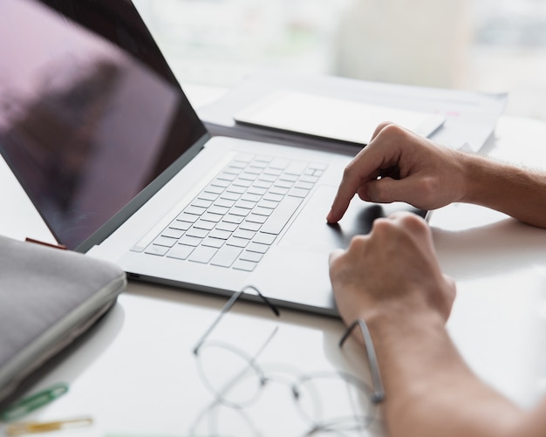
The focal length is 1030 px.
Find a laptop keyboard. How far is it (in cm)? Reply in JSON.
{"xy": [238, 213], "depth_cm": 99.2}
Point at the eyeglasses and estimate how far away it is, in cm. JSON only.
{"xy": [303, 389], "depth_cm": 77.5}
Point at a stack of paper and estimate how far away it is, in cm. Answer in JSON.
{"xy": [338, 105], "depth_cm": 126.8}
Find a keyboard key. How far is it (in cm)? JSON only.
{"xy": [281, 215], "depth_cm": 99.1}
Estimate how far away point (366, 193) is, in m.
1.002
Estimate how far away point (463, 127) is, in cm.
121.5
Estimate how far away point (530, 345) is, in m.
0.825
